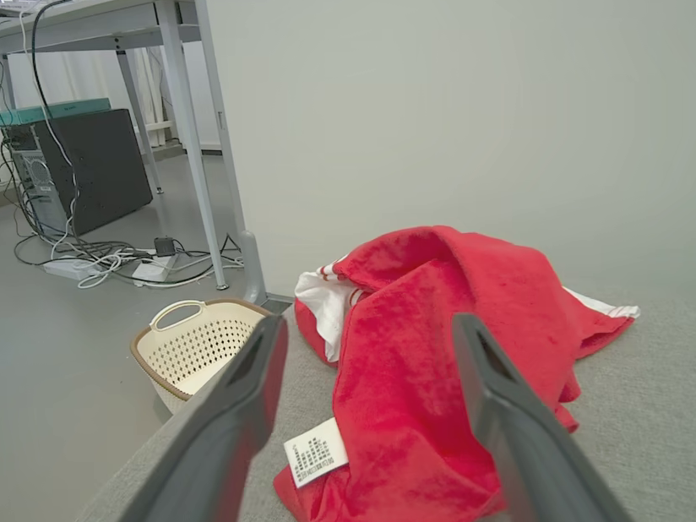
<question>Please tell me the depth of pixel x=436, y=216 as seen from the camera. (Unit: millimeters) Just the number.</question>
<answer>820</answer>
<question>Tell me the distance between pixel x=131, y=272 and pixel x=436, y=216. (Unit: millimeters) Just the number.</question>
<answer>1184</answer>
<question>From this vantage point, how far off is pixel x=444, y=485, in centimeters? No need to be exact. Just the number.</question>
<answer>18</answer>
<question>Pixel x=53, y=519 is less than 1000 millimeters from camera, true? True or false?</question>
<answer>True</answer>
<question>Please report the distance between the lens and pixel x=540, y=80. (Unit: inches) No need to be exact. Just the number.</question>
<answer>26</answer>
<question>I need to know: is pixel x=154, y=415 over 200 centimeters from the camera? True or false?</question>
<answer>False</answer>
